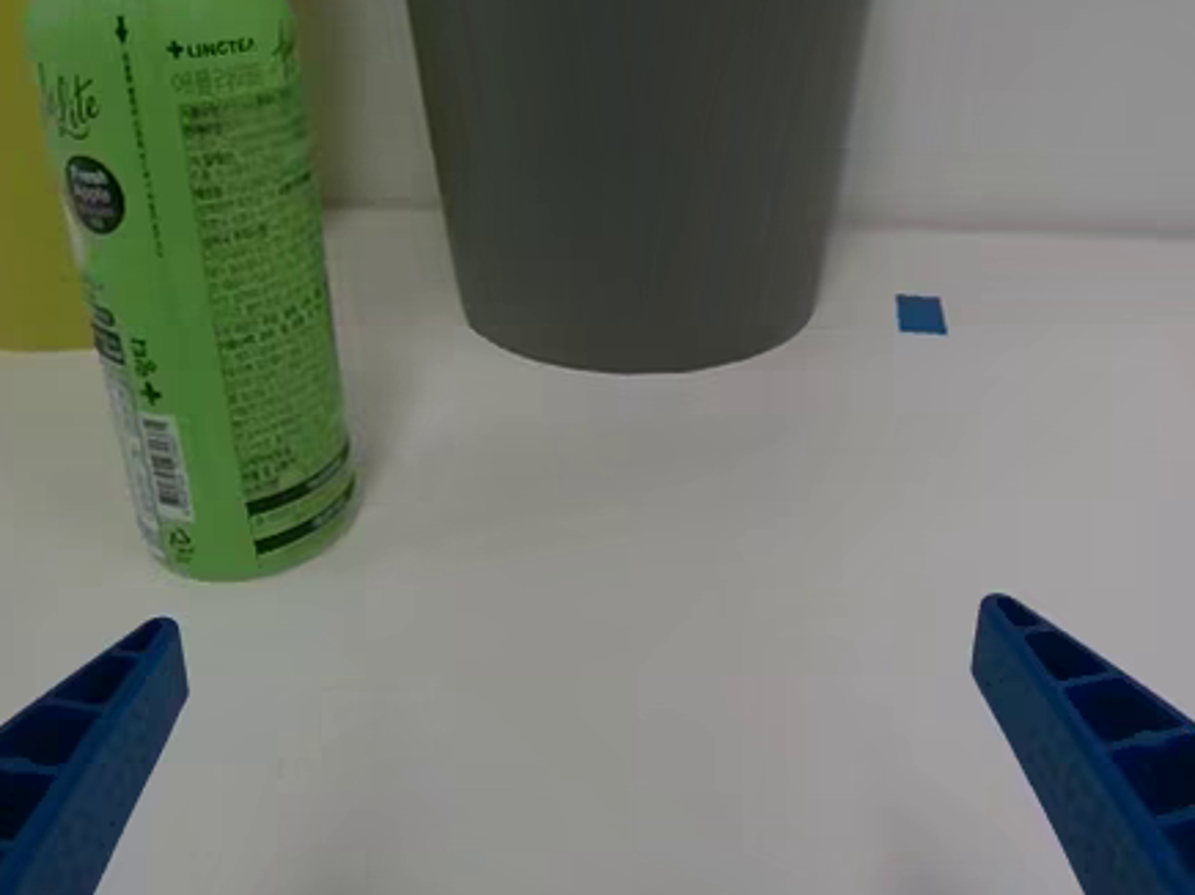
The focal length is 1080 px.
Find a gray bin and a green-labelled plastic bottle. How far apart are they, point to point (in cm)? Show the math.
Gray bin: at (641, 12), depth ≈ 35.0 cm
Green-labelled plastic bottle: at (193, 229), depth ≈ 26.0 cm
Gap in the image plane ≈ 13.8 cm
Depth gap = 35.0 - 26.0 = 9.0 cm
Distance = √(gap in the image plane² + depth gap²) = √(13.8² + 9.0²) = 16.5 cm
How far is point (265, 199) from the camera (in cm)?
26.7
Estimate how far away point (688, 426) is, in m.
0.382
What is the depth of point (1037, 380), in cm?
40.8
